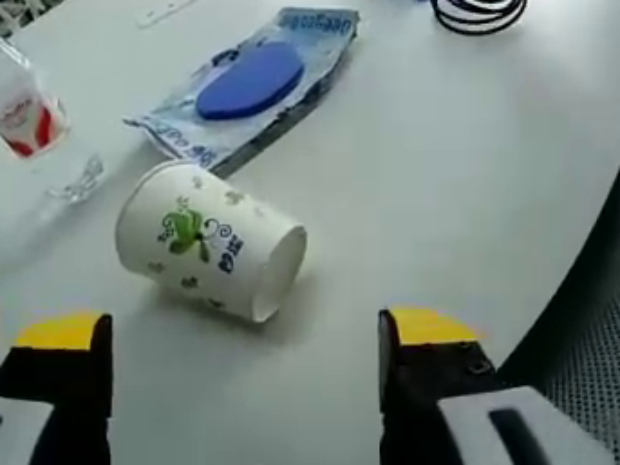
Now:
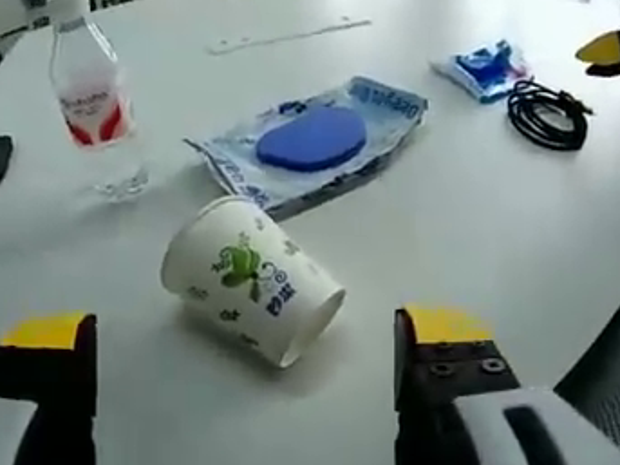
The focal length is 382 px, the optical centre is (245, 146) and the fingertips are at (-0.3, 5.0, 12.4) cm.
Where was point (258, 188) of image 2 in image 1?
[203, 146]
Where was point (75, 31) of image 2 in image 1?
out of view
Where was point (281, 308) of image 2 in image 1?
[232, 263]
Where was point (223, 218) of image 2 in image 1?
[159, 186]
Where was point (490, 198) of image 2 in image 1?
[444, 93]
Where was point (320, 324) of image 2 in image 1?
[290, 269]
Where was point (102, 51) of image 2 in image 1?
[15, 62]
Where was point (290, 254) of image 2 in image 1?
[232, 204]
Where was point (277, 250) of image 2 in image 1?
[218, 204]
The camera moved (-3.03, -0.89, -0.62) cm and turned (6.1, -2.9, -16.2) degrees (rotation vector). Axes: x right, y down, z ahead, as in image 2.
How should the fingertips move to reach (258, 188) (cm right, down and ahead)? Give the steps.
Match in image 1: (203, 146)
Lens distortion: small
Corrected for the turn = (203, 146) rotated by (-6.1, 2.9, 16.2) degrees = (218, 177)
Shift in x = 218 − 258 = -40 px
Pixels from centre = 218 − 245 = -27 px
Depth = (focal length × move right − pixels from centre × move ahead) ÷ shift = (382 × (-3.03) − (-27) × (-0.62)) ÷ (-40) = (-1157.46 − 16.74) ÷ (-40) = -1174.2 ÷ (-40) = 29.4 cm
Right of the camera = (x − centre x) × depth ÷ focal length = (258 − 245) × 29.4 ÷ 382 = 1.0 cm
Down from the camera = (y − centre y) × depth ÷ focal length = (188 − 146) × 29.4 ÷ 382 = 3.2 cm
From the fingertips = (right, down, depth) − fingertips = (1.0, 3.2, 29.4) − (-0.3, 5.0, 12.4) = (1.3, -1.8, 17.0) cm
Between the fingers? no
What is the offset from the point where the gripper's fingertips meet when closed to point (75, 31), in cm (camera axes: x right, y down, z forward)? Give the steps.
Match in image 1: out of view, so can't triangulate
Estimated depth ≈ 23.9 cm
Right of the camera ≈ -11.9 cm
Down from the camera ≈ -8.0 cm
From the fingertips = (right, down, depth) − fingertips = (-11.9, -8.0, 23.9) − (-0.3, 5.0, 12.4) = (-11.6, -13.0, 11.5) cm
Between the fingers? no
